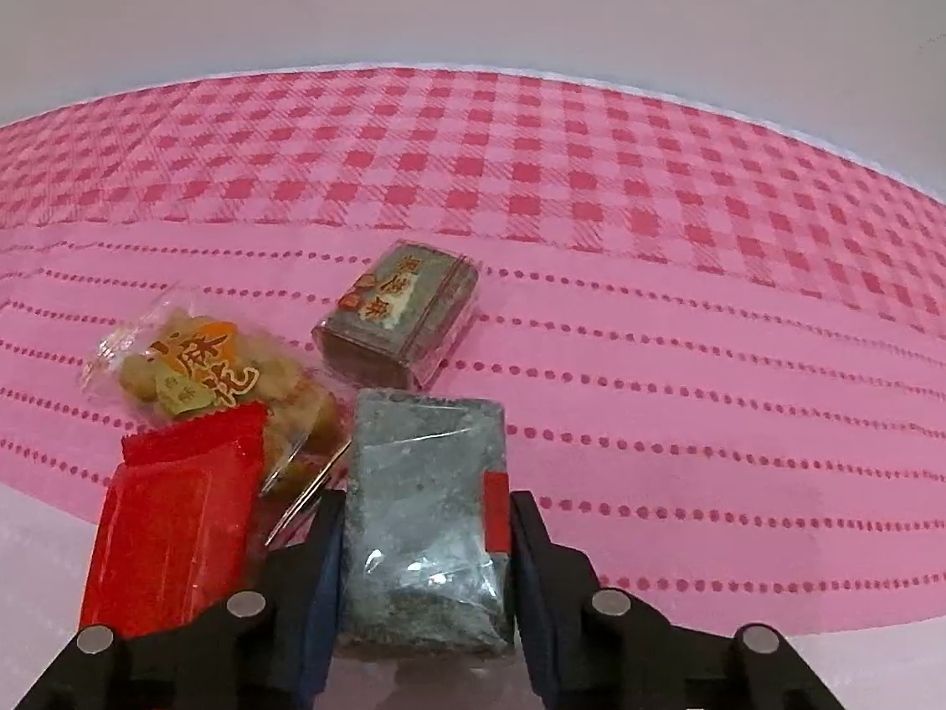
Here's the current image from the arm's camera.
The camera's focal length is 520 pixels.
viewer distance to the grey packet near (426, 585)	9.3cm
grip width for the grey packet near (426, 585)	2.8cm
